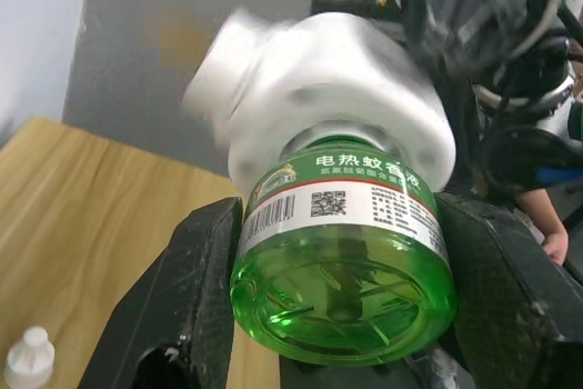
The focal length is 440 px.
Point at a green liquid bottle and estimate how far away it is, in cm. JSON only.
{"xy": [341, 268], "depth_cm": 7.4}
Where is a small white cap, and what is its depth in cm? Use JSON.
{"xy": [29, 357], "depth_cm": 26.7}
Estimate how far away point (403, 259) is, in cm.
7.3
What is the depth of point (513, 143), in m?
0.28
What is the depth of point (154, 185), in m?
0.49
